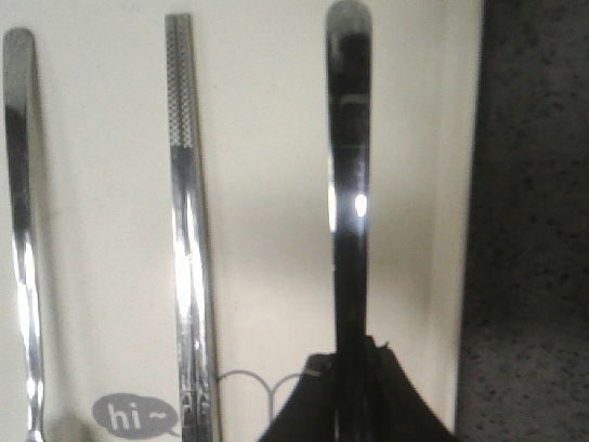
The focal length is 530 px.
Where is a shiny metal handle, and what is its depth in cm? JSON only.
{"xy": [17, 56], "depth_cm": 17.6}
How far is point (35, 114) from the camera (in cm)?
18.0
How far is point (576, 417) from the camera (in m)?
0.183
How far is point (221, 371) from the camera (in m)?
0.192
